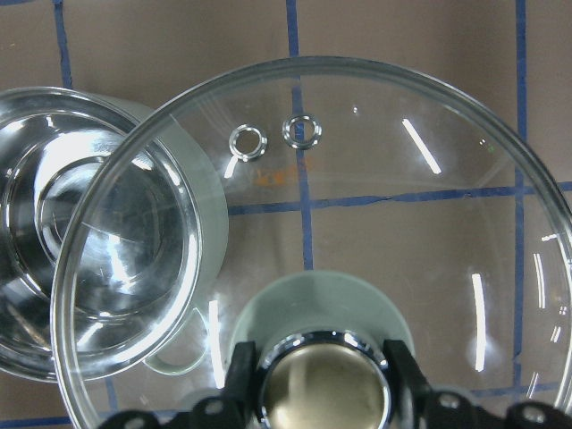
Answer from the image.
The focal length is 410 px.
range to point (122, 37): 43 cm
point (142, 278) range from camera: 40 cm
Distance (point (122, 37), point (266, 155)): 20 cm
point (100, 389)-point (540, 357) closer to camera: point (100, 389)
